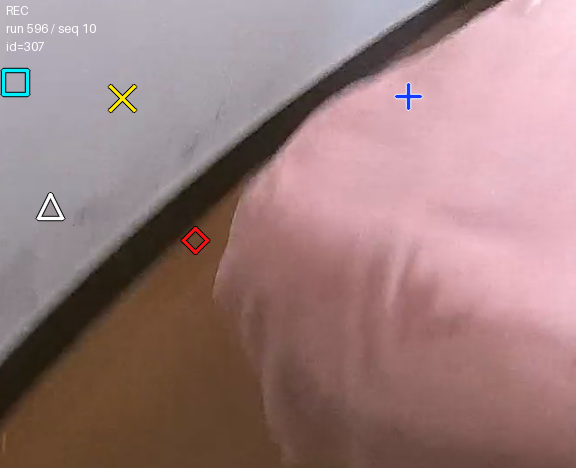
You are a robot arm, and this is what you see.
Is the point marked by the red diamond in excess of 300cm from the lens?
no
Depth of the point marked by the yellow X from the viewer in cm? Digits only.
93.3
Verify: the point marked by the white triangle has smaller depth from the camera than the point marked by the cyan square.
no
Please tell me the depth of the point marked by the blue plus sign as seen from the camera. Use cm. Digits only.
58.1
